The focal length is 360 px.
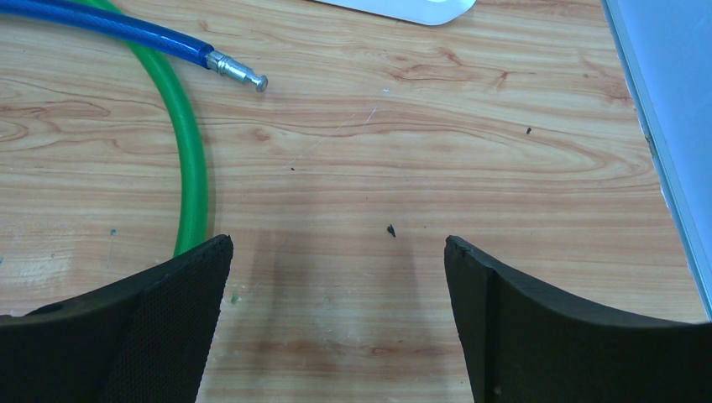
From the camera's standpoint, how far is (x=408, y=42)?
9.62 inches

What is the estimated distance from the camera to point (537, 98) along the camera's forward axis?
0.247m

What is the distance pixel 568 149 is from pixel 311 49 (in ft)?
0.588

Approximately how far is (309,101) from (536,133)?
0.149 m

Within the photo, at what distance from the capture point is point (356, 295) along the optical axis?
18.1 cm

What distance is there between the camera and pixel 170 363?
0.099m

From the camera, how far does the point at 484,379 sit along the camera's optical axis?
104 millimetres

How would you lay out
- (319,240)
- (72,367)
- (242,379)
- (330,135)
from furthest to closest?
(330,135), (319,240), (242,379), (72,367)

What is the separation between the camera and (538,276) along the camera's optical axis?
0.659 ft

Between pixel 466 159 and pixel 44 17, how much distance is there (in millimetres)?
245

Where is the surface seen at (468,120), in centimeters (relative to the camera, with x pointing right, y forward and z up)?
(7.4, 23.0, 5.0)

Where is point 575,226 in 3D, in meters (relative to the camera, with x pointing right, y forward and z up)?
(0.135, 0.216, -0.016)

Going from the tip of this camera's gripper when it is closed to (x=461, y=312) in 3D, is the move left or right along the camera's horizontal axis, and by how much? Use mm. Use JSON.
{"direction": "right", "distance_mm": 44}

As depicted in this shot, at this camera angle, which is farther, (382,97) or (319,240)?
(382,97)

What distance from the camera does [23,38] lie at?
198 millimetres

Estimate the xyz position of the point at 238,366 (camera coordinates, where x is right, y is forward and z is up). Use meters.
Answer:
(-0.051, 0.161, -0.075)

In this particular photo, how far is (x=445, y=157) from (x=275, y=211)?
10.5cm

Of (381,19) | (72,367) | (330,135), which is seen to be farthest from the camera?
(381,19)

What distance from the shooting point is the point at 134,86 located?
19.9cm

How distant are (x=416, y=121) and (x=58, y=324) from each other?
7.80 inches

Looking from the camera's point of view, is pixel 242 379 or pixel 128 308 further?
pixel 242 379

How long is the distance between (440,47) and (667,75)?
0.231 metres

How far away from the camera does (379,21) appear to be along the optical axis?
9.69 inches

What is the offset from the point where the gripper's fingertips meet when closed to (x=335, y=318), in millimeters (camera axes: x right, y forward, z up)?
(-2, 26, -38)

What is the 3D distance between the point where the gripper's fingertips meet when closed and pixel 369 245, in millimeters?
44

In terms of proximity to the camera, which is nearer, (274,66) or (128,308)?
(128,308)

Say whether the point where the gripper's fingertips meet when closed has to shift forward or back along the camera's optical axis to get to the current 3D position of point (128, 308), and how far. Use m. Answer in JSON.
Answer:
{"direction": "back", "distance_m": 0.069}
